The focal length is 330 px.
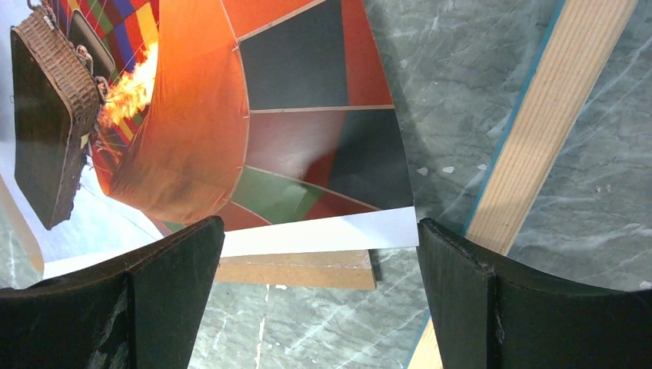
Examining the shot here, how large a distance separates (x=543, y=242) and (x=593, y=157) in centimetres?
3.8

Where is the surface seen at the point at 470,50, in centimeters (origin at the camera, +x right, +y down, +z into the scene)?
(5.2, -5.0, 12.4)

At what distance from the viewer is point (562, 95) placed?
0.109 meters

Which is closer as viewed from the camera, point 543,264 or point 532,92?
point 532,92

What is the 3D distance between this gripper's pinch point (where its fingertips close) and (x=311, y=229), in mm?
34

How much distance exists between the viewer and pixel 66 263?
1.106 feet

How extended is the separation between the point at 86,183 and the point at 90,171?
0.050 feet

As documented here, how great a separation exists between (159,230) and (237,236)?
2.97 inches

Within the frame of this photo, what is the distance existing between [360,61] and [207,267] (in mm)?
106

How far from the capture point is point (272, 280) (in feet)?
0.705

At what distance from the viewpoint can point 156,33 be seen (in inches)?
7.21

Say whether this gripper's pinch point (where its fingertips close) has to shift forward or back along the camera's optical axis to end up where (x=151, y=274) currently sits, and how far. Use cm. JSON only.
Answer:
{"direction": "back", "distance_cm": 5.8}

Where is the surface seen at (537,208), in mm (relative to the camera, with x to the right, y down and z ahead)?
(82, 10, 133)

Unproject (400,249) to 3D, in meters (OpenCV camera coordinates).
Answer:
(0.034, 0.033, 0.167)

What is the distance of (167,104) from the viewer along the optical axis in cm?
19.9

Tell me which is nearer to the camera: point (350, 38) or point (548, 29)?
point (548, 29)

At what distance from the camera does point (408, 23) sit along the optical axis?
0.426ft

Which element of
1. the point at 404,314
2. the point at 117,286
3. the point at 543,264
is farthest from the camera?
the point at 404,314

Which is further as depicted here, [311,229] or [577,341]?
[311,229]

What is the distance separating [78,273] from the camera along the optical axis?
83mm

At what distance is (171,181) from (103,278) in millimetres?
153

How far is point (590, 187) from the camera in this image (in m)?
0.122

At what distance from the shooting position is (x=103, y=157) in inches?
9.62

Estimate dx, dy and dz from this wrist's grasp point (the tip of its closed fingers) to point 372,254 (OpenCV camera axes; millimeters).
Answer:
(27, 19, 26)

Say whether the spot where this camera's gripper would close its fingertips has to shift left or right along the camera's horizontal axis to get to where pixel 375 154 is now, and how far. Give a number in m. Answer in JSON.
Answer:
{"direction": "right", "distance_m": 0.026}

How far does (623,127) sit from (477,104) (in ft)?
0.155

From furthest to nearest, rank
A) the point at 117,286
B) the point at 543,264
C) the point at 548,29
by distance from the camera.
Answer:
the point at 543,264 → the point at 548,29 → the point at 117,286
